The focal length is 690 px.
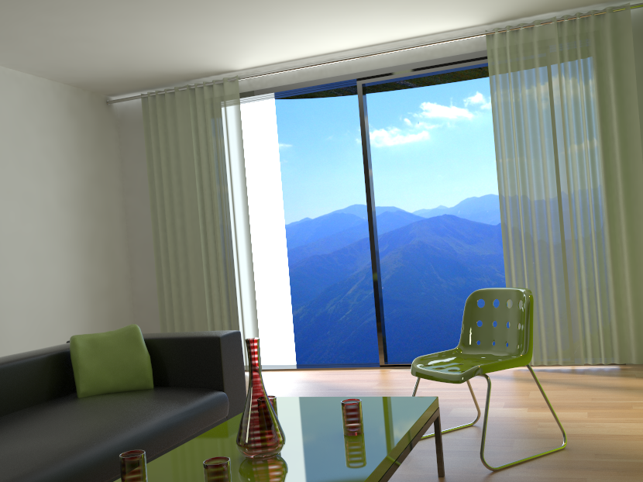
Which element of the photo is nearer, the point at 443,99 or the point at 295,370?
the point at 295,370

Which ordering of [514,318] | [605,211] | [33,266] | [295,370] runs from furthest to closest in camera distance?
1. [295,370]
2. [33,266]
3. [605,211]
4. [514,318]

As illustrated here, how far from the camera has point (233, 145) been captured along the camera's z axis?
6.03m

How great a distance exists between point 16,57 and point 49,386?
282 cm

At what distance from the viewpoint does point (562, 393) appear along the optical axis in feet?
14.2

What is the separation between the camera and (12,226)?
530cm

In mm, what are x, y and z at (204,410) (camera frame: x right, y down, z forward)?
(-572, 826, 3344)

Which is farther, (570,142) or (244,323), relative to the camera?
(244,323)

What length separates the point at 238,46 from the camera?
209 inches

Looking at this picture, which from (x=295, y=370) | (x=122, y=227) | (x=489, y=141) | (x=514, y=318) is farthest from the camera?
(x=489, y=141)

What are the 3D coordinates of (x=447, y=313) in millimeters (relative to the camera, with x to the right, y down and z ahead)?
(2150, 1237, 11685)

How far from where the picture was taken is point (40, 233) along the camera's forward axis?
556 centimetres

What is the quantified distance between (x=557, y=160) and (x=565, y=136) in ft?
0.60

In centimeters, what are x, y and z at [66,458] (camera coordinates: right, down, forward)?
(-93, 79, 250)

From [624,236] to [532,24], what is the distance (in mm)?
1704

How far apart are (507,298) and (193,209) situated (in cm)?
349

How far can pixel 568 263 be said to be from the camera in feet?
16.6

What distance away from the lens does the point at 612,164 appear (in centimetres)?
497

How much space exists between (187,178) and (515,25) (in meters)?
3.05

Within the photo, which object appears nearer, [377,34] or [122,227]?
[377,34]

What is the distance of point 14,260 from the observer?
5.28 meters

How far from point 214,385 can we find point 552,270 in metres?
2.79

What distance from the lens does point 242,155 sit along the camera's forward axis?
5.99m
